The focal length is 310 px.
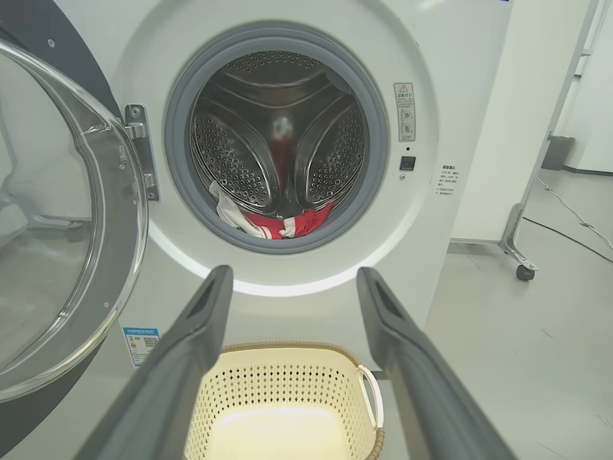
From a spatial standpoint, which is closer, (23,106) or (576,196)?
(23,106)

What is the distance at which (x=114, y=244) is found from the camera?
1.155 ft

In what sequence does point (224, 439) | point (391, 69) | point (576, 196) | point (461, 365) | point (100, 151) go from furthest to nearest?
point (576, 196)
point (461, 365)
point (224, 439)
point (391, 69)
point (100, 151)

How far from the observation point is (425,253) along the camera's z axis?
52.7cm

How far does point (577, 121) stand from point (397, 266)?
3.437 metres

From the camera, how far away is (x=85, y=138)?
0.299 m

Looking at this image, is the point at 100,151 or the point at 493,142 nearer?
the point at 100,151

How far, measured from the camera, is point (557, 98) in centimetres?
97.8

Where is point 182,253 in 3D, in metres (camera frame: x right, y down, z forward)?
(-0.210, 0.041, 0.524)

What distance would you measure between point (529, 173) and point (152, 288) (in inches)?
48.22

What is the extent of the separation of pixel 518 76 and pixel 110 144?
112.0cm

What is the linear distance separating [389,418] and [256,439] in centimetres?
25.6

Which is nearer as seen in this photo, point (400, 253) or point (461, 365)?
point (400, 253)

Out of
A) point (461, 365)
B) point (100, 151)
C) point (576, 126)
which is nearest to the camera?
point (100, 151)

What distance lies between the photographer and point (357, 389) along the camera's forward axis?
0.508m

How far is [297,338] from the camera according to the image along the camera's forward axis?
589 millimetres

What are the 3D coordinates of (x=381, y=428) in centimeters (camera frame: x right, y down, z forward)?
(10.2, 27.0, 40.8)

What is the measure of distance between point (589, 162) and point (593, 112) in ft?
1.427

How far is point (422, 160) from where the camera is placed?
47.7 centimetres

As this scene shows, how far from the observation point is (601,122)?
2.700m

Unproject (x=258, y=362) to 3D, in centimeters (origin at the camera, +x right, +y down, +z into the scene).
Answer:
(-8.8, 24.3, 55.5)

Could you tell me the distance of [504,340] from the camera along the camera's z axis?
81.7cm

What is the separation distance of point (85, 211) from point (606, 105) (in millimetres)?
3784
